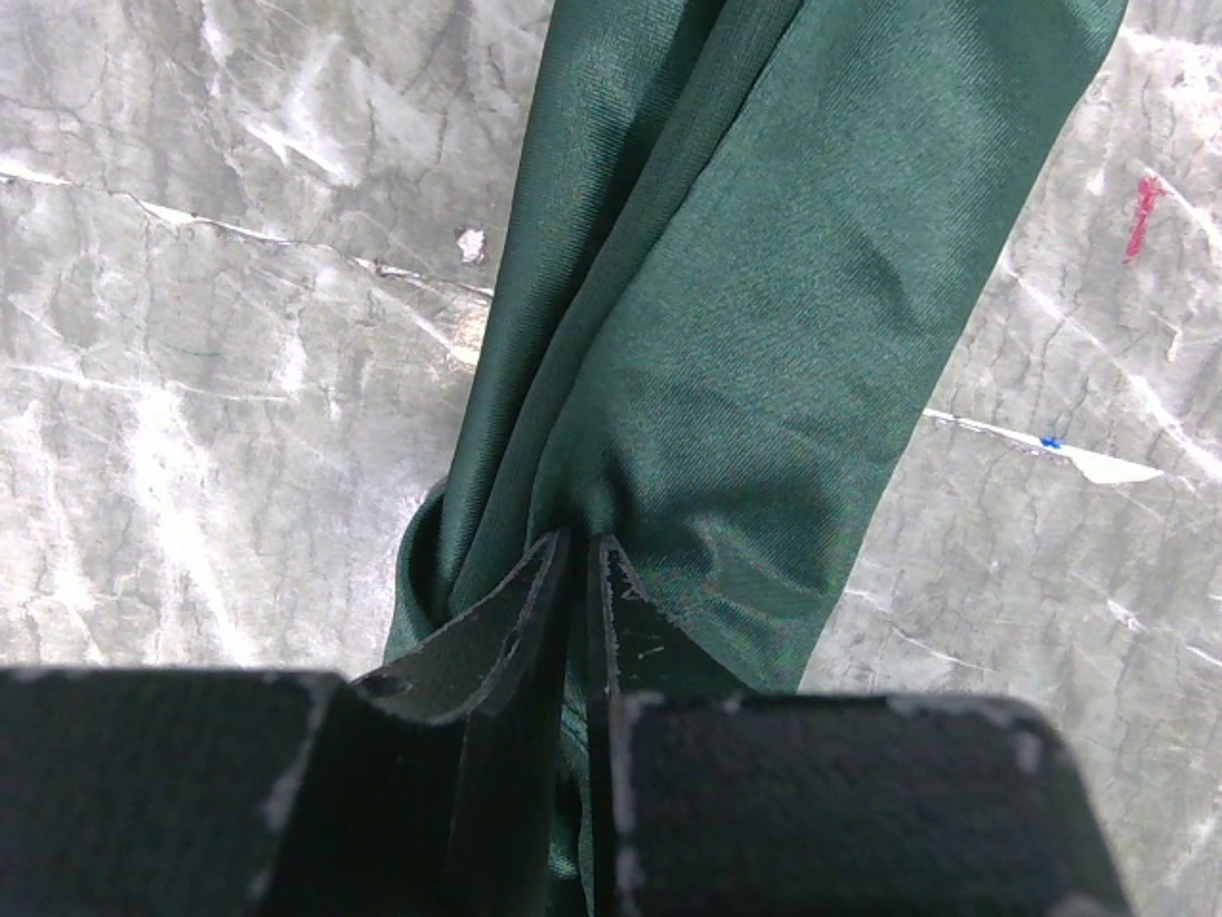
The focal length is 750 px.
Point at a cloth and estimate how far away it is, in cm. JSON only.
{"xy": [770, 195], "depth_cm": 13.1}
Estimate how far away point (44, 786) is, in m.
0.03
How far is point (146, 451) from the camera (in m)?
0.15
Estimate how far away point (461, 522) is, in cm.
14.7
